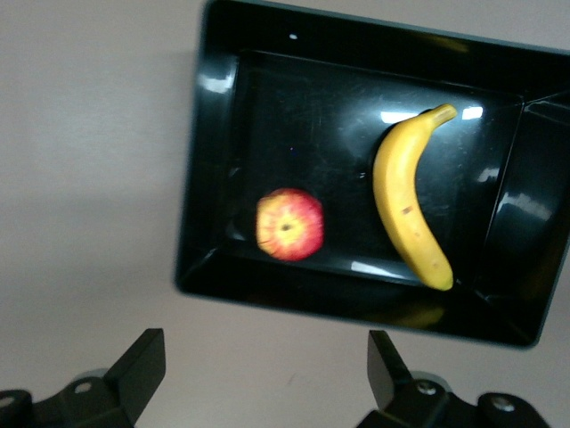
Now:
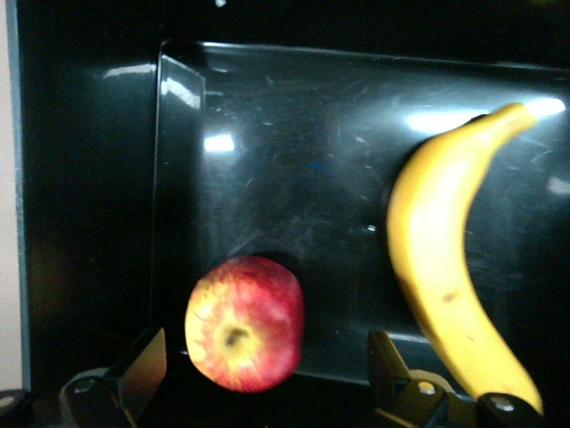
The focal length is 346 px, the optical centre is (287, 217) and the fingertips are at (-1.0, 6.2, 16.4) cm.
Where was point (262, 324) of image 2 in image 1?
[304, 219]
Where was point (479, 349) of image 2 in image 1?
[422, 241]
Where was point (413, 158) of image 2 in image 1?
[390, 133]
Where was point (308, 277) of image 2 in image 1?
[322, 205]
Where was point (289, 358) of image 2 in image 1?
[317, 240]
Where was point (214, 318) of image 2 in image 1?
[278, 214]
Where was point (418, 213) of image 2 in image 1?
[391, 162]
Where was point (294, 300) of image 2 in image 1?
[320, 209]
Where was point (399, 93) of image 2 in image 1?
[383, 93]
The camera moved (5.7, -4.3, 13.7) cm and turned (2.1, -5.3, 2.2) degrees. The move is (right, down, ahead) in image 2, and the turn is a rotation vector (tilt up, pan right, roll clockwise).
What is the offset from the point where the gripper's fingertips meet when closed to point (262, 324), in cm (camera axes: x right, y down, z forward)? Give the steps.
Match in image 1: (304, 219)
Lens distortion: small
Without the rotation = (304, 219) rotated by (-2.1, 5.3, -2.2) degrees = (337, 230)
Disparity in y = 230 − 324 = -94 px
Pixels from centre = 230 − 217 = 13 px
Depth = (focal length × move down − pixels from centre × move ahead) ÷ disparity = (346 × (-4.3) − 13 × 13.7) ÷ (-94) = (-1487.8 − 178.1) ÷ (-94) = -1665.9 ÷ (-94) = 17.7 cm
Right of the camera = (x − centre x) × depth ÷ focal length = (262 − 287) × 17.7 ÷ 346 = -1.3 cm
Down from the camera = (y − centre y) × depth ÷ focal length = (324 − 217) × 17.7 ÷ 346 = 5.5 cm
Offset = (right, down, depth) − fingertips = (-1.3, 5.5, 17.7) − (-1.0, 6.2, 16.4) = (-0.3, -0.7, 1.3) cm
Would closing now pinch that exact spot? maybe
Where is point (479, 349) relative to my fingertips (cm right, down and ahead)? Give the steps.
Match in image 1: (422, 241)
Lens distortion: small
Without the rotation = (422, 241) rotated by (-2.1, 5.3, -2.2) degrees = (462, 249)
Disparity in y = 249 − 349 = -100 px
Pixels from centre = 249 − 217 = 32 px
Depth = (focal length × move down − pixels from centre × move ahead) ÷ disparity = (346 × (-4.3) − 32 × 13.7) ÷ (-100) = (-1487.8 − 438.4) ÷ (-100) = -1926.2 ÷ (-100) = 19.3 cm
Right of the camera = (x − centre x) × depth ÷ focal length = (479 − 287) × 19.3 ÷ 346 = 10.7 cm
Down from the camera = (y − centre y) × depth ÷ focal length = (349 − 217) × 19.3 ÷ 346 = 7.4 cm
Offset = (right, down, depth) − fingertips = (10.7, 7.4, 19.3) − (-1.0, 6.2, 16.4) = (11.7, 1.2, 2.9) cm
Would closing now pinch that exact spot? no
